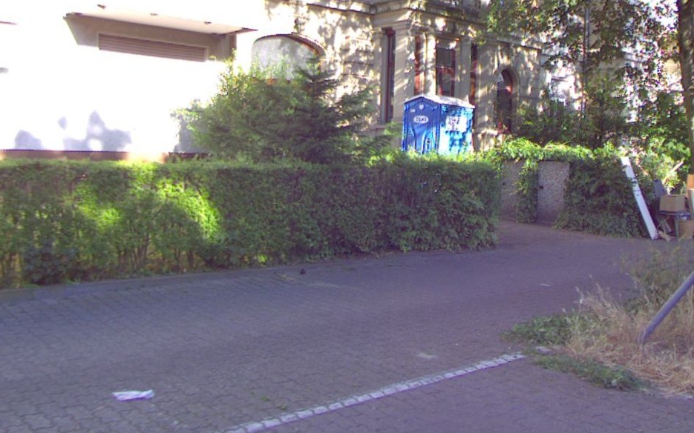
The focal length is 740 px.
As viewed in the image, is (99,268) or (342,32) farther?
(342,32)

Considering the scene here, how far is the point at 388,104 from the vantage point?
1877cm

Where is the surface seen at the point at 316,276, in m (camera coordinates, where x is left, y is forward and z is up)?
(0.33, 7.90, -0.61)

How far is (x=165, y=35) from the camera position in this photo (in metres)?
15.0

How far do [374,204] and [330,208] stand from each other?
71 centimetres

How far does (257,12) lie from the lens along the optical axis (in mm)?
14666

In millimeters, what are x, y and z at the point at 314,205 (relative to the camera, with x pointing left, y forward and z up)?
(377, 8561, 121)

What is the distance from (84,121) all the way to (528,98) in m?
14.6

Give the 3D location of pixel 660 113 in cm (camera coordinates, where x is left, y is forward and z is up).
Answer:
(-853, 2030, 273)

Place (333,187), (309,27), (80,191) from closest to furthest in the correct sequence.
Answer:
(80,191), (333,187), (309,27)

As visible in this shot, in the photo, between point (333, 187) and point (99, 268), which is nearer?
point (99, 268)

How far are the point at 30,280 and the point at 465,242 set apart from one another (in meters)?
5.96

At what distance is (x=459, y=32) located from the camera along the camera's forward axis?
766 inches

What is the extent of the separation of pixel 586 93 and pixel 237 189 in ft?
59.7

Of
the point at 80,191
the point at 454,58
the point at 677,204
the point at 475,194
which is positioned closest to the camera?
the point at 80,191

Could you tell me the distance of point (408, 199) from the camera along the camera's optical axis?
9.86 meters

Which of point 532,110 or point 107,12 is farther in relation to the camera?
point 532,110

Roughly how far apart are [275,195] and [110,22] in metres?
8.04

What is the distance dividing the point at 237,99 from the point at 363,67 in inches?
217

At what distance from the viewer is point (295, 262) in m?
8.36

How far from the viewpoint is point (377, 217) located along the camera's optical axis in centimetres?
932

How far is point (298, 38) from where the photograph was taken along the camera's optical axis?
1766cm

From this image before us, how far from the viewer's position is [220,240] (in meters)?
7.51
